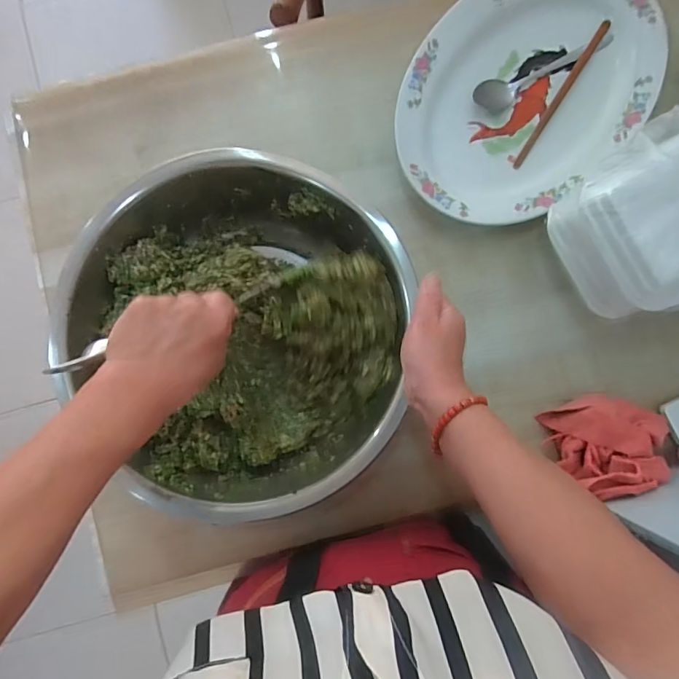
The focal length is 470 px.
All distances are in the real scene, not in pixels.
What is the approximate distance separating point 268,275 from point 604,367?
15.01 inches

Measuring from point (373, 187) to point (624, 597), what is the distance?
1.488 ft

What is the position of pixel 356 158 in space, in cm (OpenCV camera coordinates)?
(2.1, -21.9, 56.5)

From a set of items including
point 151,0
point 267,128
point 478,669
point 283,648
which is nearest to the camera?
point 478,669

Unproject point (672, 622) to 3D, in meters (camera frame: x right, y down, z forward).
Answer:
(0.174, 0.148, 0.244)

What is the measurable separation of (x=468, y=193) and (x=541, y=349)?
0.650ft

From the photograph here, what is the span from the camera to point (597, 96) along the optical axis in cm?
54.6

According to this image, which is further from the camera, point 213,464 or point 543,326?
point 543,326

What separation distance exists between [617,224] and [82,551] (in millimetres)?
635

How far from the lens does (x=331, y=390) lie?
0.487 metres

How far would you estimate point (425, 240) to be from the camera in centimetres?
56.2

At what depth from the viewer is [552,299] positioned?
52.3 centimetres

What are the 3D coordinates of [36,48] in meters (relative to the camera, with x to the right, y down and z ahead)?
(-0.962, -0.925, 1.483)

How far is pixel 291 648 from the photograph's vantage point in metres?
0.258

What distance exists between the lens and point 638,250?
41.4 cm

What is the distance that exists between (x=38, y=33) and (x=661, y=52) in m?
1.767

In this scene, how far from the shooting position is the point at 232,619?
283 mm

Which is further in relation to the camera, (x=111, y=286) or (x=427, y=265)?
(x=427, y=265)

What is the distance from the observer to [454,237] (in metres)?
0.552

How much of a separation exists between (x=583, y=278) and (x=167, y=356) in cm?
41.2

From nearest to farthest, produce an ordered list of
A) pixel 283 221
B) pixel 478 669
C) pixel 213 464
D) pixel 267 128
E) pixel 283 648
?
pixel 478 669 < pixel 283 648 < pixel 213 464 < pixel 283 221 < pixel 267 128

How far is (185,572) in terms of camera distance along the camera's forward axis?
1.788 ft

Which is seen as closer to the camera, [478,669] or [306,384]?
[478,669]
